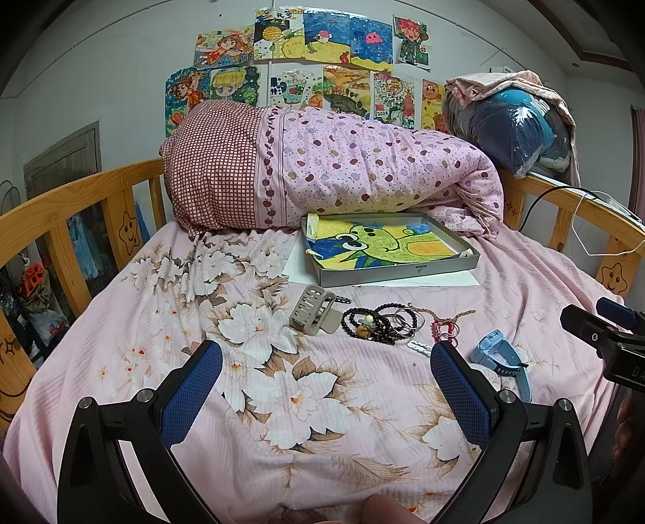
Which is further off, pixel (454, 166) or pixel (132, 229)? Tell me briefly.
Pixel (454, 166) is further.

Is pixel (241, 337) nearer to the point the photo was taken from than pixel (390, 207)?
Yes.

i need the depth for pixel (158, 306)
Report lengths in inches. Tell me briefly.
Around 12.3 in.

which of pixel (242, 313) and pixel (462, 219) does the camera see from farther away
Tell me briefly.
Pixel (462, 219) lies farther out.

